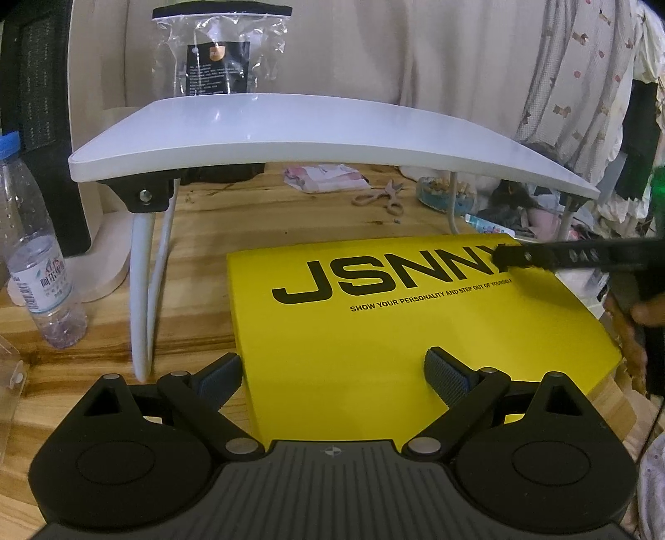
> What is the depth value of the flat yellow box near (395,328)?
Approximately 16.8 cm.
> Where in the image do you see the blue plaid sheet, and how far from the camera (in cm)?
Blue plaid sheet not found.
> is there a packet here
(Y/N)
Y.
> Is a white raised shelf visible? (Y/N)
Y.
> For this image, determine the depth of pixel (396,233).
Approximately 51.2 cm.
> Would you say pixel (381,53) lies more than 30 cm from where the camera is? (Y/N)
Y.
